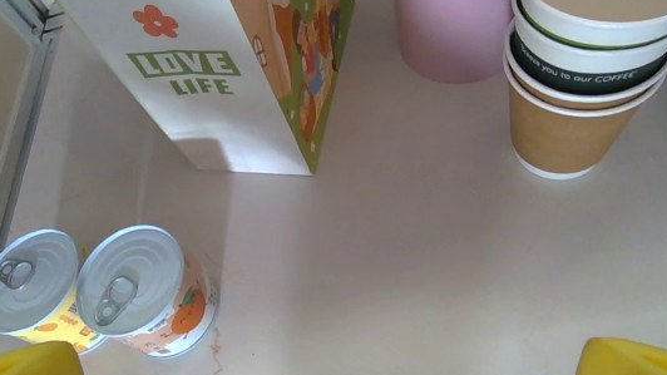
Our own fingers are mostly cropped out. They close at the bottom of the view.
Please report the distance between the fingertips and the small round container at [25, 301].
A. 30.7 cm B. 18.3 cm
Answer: A.
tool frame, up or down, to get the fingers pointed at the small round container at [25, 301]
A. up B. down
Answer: B.
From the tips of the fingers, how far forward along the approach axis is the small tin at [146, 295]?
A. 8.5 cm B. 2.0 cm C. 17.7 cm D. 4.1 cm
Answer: C.
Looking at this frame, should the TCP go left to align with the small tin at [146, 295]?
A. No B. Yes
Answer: B.
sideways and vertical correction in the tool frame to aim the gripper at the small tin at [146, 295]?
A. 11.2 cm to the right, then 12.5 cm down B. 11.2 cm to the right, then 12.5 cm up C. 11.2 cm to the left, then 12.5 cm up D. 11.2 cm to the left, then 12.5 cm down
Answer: D.
